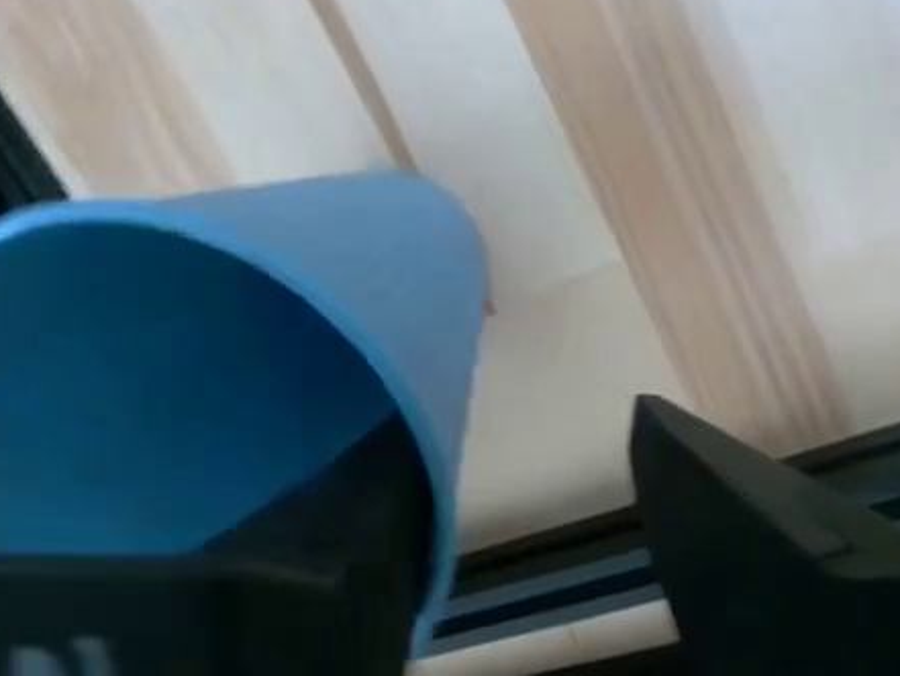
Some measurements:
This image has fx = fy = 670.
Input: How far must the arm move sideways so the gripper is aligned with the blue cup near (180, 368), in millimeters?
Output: 69 mm to the left
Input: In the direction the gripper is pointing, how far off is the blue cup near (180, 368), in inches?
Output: 1.0 in
